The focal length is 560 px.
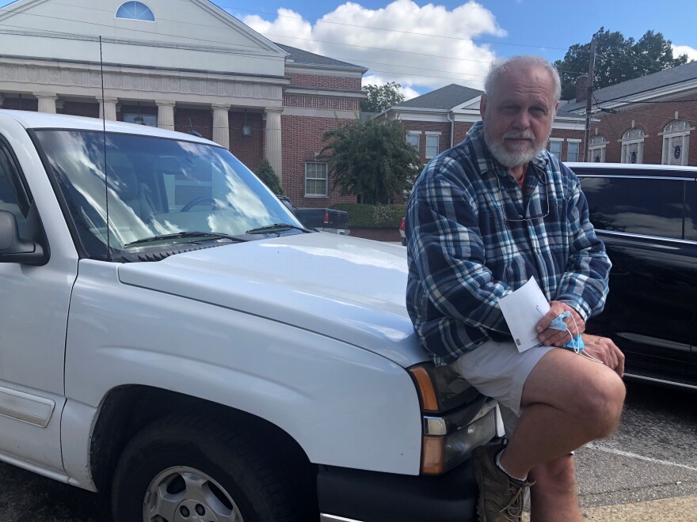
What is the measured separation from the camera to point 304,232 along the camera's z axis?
10.9 feet

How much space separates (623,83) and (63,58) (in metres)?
35.4

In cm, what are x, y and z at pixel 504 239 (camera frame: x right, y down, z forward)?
(57, -8, 206)

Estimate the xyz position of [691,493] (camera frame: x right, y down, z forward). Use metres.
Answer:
(1.91, 1.30, 3.11)

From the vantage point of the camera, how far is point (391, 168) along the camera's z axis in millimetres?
26359

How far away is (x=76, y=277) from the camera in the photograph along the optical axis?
219cm

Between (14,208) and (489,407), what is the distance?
2226 millimetres

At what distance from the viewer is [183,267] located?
2164 mm

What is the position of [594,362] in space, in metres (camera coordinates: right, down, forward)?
(0.78, 0.32, 1.78)

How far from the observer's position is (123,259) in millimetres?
2217

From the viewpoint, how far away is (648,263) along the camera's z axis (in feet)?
13.4

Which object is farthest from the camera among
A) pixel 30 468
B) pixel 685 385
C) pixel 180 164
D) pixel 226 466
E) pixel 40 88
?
pixel 40 88

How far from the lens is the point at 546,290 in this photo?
213 centimetres

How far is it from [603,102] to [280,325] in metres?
40.2

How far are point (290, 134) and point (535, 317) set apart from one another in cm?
2801

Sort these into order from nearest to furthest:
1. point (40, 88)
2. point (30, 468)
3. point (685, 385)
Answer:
1. point (30, 468)
2. point (685, 385)
3. point (40, 88)

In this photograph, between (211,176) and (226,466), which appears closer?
(226,466)

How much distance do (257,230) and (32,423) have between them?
4.47ft

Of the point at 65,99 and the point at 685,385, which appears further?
the point at 65,99

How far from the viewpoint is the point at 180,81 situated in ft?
86.1

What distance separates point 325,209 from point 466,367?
8235 millimetres

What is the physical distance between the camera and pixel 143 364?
197cm

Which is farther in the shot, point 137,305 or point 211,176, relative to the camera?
point 211,176
